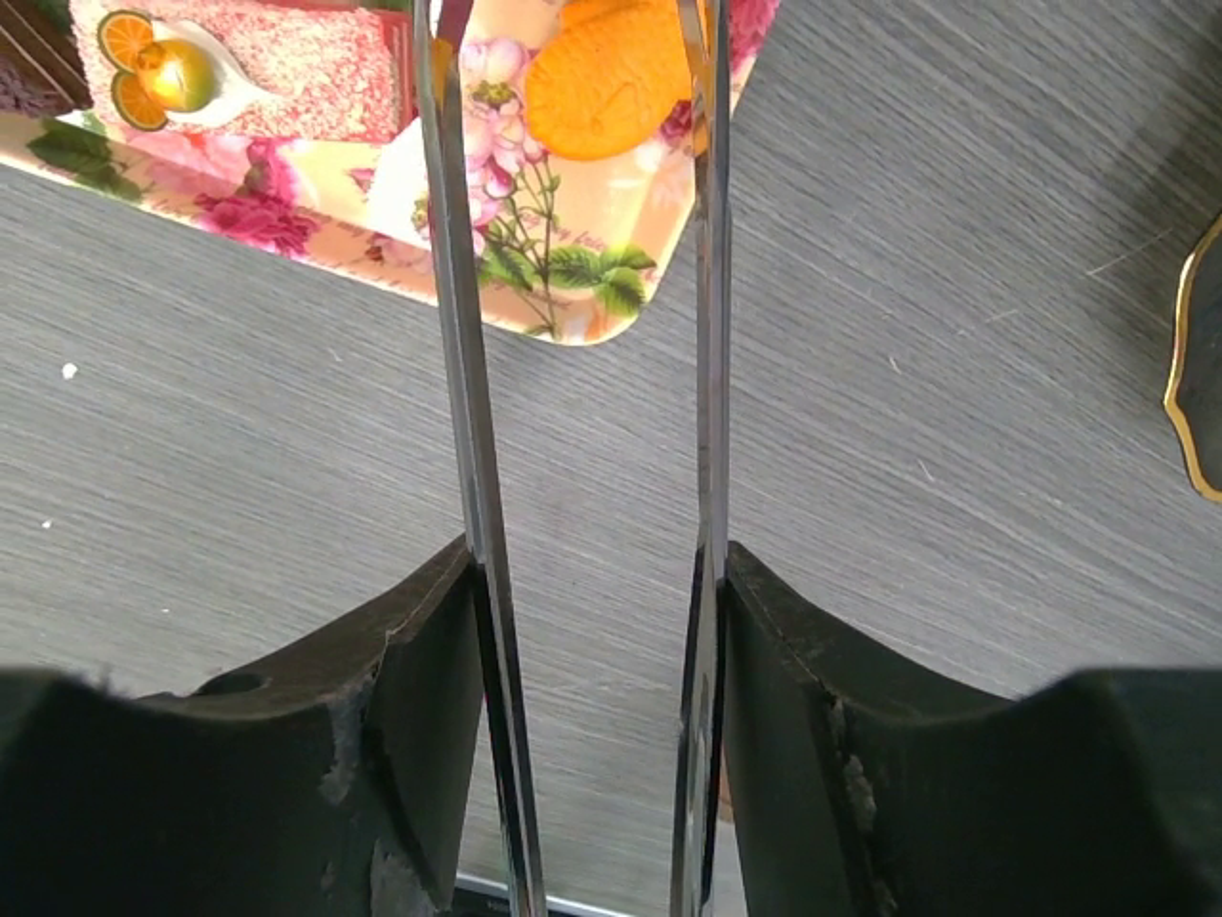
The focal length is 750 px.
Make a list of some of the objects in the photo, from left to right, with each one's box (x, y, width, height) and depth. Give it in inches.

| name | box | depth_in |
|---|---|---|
| floral tray | [0, 0, 777, 346] | 8.8 |
| pink cake slice | [71, 0, 343, 143] | 6.4 |
| orange round object | [97, 10, 58, 63] | 5.9 |
| orange round object | [111, 71, 57, 61] | 6.1 |
| orange round object | [136, 38, 82, 75] | 5.8 |
| orange round object | [525, 0, 166, 160] | 7.2 |
| black plate gold rim | [1163, 214, 59, 288] | 8.9 |

